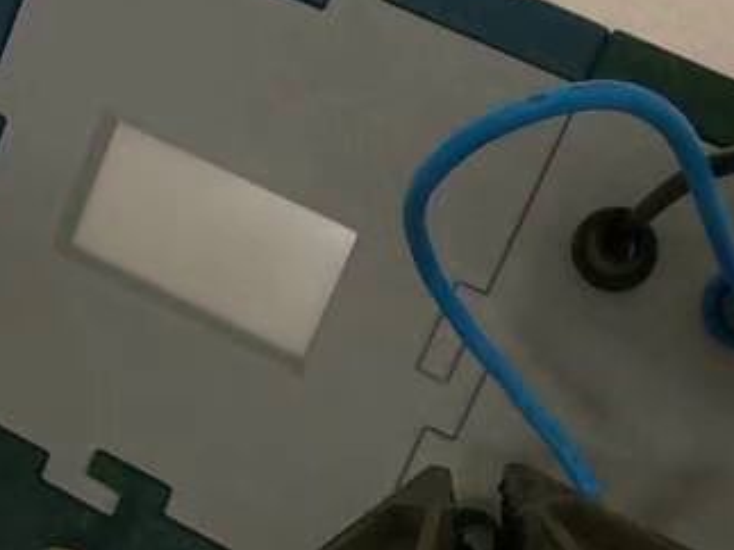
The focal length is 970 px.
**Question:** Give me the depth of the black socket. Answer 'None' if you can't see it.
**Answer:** It's about 15.4cm away.

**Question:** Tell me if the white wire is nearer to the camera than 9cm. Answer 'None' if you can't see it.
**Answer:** None

